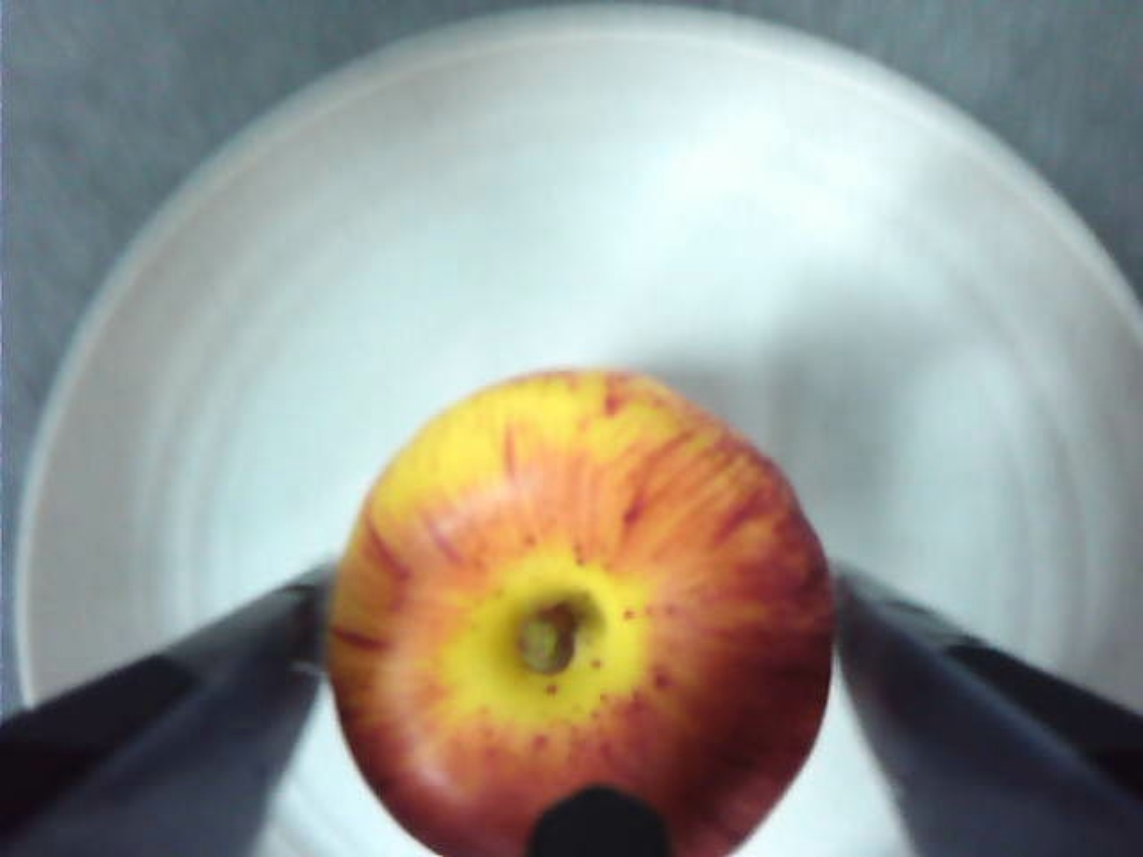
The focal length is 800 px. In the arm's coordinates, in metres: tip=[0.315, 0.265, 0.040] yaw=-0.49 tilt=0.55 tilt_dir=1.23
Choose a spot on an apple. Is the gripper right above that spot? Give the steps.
Apple: at (581, 706)
Where the gripper would land: (585, 581)
Error right in the image ~ 0.003 m
Error up in the image ~ -0.013 m
Image right, in the arm's axes = (cos(yaw), sin(yaw)) = (cos(-0.49), sin(-0.49)) = (0.882, -0.471)
Image up, in the arm's axes = (-sin(yaw), cos(yaw)) = (0.471, 0.882)
Move = error right * image right + error up * image up = 0.003 * (0.882, -0.471) + (-0.013) * (0.471, 0.882) = (-0.003, -0.013) m
New position = tip + move = (0.315, 0.265) + (-0.003, -0.013) = (0.312, 0.252) m
Length of the move = sqrt((-0.003)**2 + (-0.013)**2) = 0.013 m
Lined up (within 0.02 m)? 0.013 < 0.02, so yes
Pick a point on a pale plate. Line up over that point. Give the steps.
Pale plate: at (893, 322)
Where the gripper would land: (585, 581)
Error right in the image ~ 0.059 m
Error up in the image ~ 0.052 m
Image right, in the arm's axes = (cos(yaw), sin(yaw)) = (cos(-0.49), sin(-0.49)) = (0.882, -0.471)
Image up, in the arm's axes = (-sin(yaw), cos(yaw)) = (0.471, 0.882)
Move = error right * image right + error up * image up = 0.059 * (0.882, -0.471) + 0.052 * (0.471, 0.882) = (0.077, 0.018) m
New position = tip + move = (0.315, 0.265) + (0.077, 0.018) = (0.392, 0.283) m
Length of the move = sqrt(0.077**2 + 0.018**2) = 0.079 m
Lined up before the move (within 0.02 m)? 0.079 >= 0.02, so no
